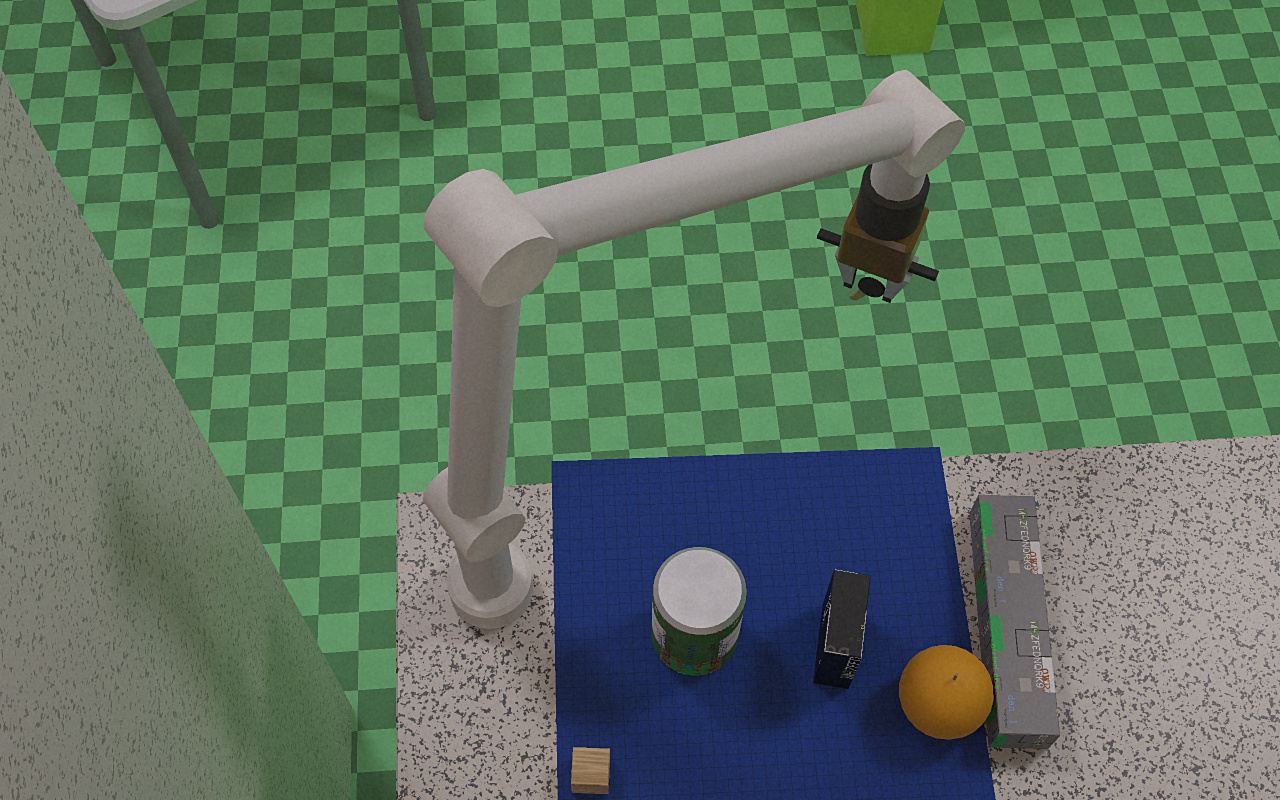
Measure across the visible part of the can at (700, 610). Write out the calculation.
Physical span ≈ 7.1 cm
Endpoints: (652, 608), (742, 613)
Span in the image = sqrt((742 - 652)^2 + (613 - 608)^2) = 90 px
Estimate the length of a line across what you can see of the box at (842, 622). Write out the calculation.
Physical span ≈ 10.0 cm
Endpoints: (835, 686), (849, 572)
Span in the image = sqrt((849 - 835)^2 + (686 - 572)^2) = 115 px
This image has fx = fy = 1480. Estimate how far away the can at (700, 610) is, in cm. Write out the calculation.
Distance = focal length * physical span / span in the image = 1480 * 7.1 / 90 = 116.8 cm
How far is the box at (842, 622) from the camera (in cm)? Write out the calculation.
Distance = focal length * physical span / span in the image = 1480 * 10.0 / 115 = 128.7 cm
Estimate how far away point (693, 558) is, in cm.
118.3
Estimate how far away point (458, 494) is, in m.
1.082
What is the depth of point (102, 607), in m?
0.947
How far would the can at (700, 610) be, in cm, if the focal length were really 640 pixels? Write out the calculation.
Distance = focal length * physical span / span in the image = 640 * 7.1 / 90 = 50.5 cm
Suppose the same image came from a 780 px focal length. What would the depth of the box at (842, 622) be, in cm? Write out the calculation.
Distance = focal length * physical span / span in the image = 780 * 10.0 / 115 = 67.8 cm
